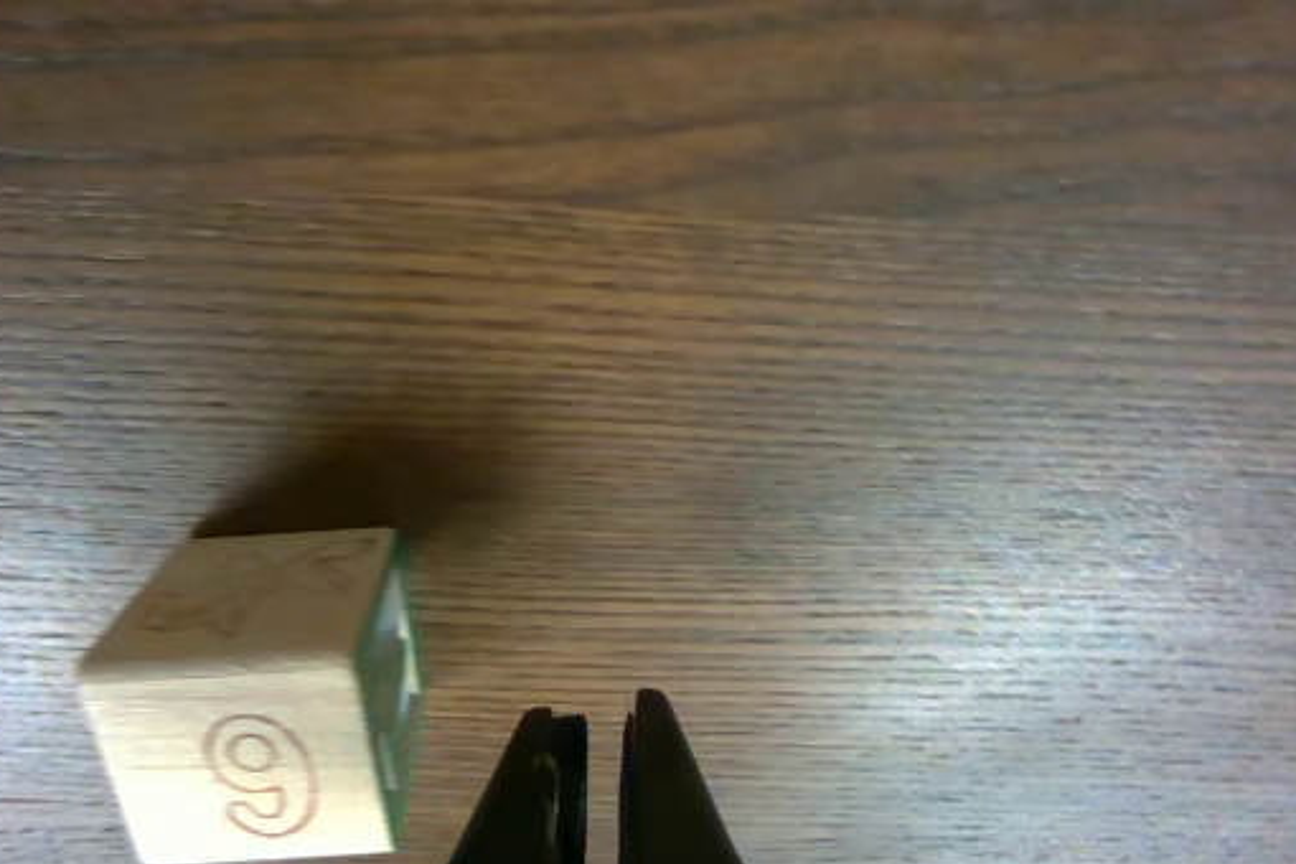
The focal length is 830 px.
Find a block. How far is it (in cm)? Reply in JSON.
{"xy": [252, 684], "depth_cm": 8.5}
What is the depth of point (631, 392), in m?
0.109
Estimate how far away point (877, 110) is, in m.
0.096
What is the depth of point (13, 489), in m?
0.112
